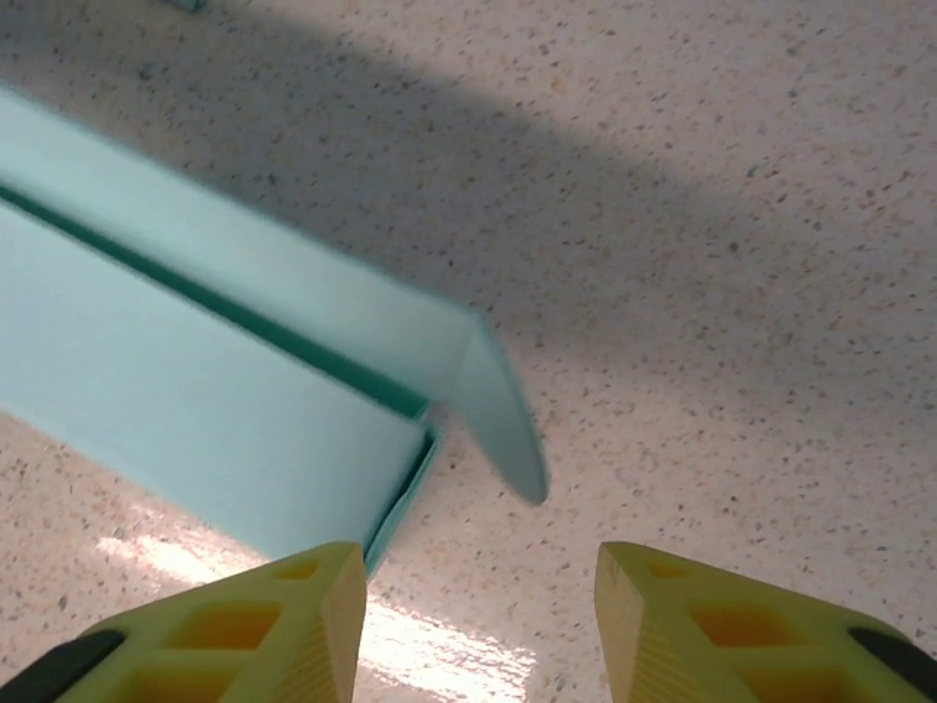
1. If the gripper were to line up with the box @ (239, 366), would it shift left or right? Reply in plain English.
Horizontally, the box @ (239, 366) is offset from the gripper to the left.
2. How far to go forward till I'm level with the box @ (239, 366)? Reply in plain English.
Ignoring sideways offset, the box @ (239, 366) is ahead of the fingertips along the tool axis by 47 mm.
